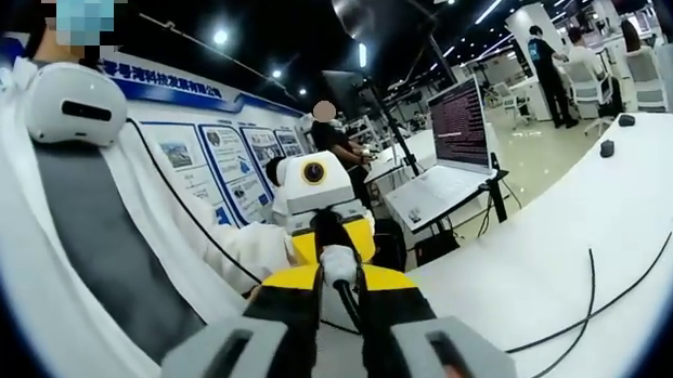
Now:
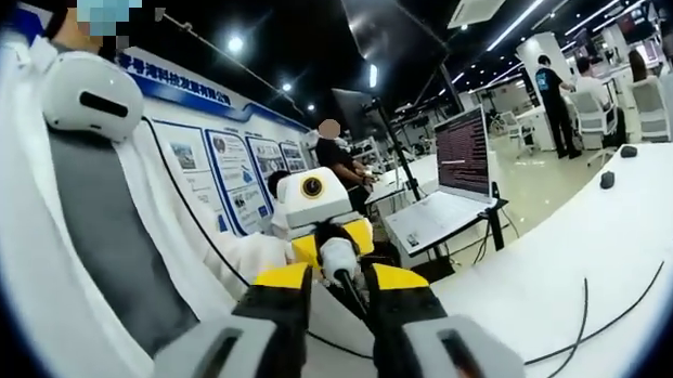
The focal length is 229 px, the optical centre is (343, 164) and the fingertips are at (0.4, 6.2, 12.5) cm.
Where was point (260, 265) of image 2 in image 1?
[261, 256]
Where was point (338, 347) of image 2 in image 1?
[349, 330]
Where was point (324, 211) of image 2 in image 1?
[326, 198]
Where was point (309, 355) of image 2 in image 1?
[319, 356]
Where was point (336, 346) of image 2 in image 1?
[347, 329]
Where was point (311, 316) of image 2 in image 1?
[322, 311]
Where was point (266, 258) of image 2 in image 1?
[266, 248]
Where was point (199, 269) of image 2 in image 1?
[199, 266]
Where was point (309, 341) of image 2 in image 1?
[321, 337]
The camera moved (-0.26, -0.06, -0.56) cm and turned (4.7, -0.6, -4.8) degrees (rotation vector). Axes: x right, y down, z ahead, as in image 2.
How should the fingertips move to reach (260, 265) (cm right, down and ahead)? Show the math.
Match in image 1: (261, 256)
Lens distortion: too large to triangulate
Depth ≈ 32.6 cm
Right of the camera ≈ -13.4 cm
Down from the camera ≈ 16.4 cm
Offset = (right, down, depth) − fingertips = (-13.4, 16.4, 32.6) − (0.4, 6.2, 12.5) = (-13.8, 10.2, 20.1) cm
Between the fingers? no
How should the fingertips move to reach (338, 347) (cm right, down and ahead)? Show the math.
Match in image 1: (349, 330)
Lens distortion: too large to triangulate
Depth ≈ 27.3 cm
Right of the camera ≈ -0.7 cm
Down from the camera ≈ 28.6 cm
Offset = (right, down, depth) − fingertips = (-0.7, 28.6, 27.3) − (0.4, 6.2, 12.5) = (-1.1, 22.4, 14.8) cm
Between the fingers? no
